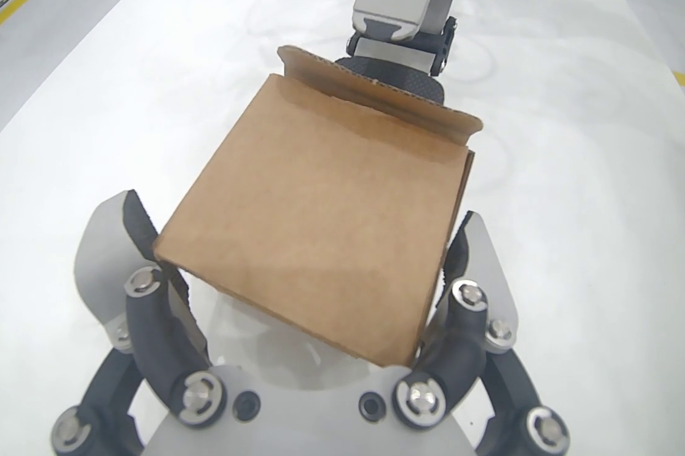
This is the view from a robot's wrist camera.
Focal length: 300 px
How much distance separates the camera from the carton? Answer: 9.3 cm
Not the length, the width: how wide is the carton? Answer: 8.4 cm
